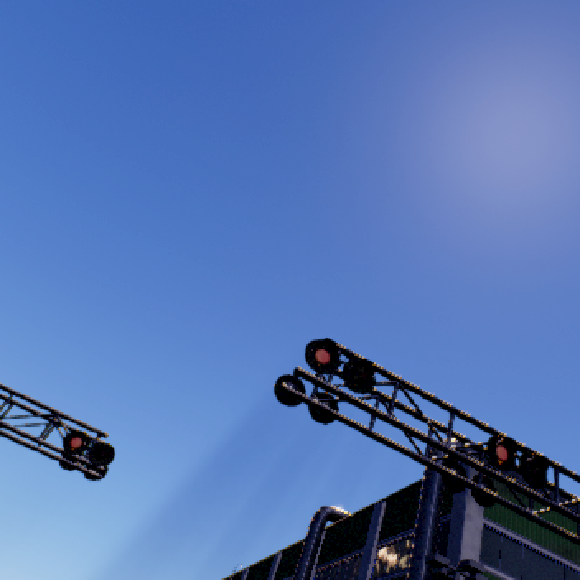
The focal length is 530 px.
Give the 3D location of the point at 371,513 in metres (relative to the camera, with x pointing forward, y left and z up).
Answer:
(30.35, -5.02, -13.04)

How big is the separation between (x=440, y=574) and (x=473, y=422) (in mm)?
12381

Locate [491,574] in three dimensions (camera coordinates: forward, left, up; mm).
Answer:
(20742, -8353, -11646)

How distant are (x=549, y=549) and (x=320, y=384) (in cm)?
1921

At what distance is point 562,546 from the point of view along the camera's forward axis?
22.6 m

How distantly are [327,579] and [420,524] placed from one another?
42.2ft

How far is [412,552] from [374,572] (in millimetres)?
6698

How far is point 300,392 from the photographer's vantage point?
10.6m

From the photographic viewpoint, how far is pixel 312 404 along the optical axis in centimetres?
1054

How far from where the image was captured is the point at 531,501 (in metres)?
11.2

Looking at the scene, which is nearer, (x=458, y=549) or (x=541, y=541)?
(x=458, y=549)

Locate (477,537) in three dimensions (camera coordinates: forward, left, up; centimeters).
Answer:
(2114, -789, -1036)

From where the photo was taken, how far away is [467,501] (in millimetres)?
21882

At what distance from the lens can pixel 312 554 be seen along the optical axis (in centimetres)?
3296

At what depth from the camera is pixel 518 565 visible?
21.5 meters

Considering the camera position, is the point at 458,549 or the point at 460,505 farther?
the point at 460,505

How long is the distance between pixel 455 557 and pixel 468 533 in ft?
3.66

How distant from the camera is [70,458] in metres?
17.7

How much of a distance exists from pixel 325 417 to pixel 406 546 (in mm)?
18030

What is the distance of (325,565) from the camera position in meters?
32.7
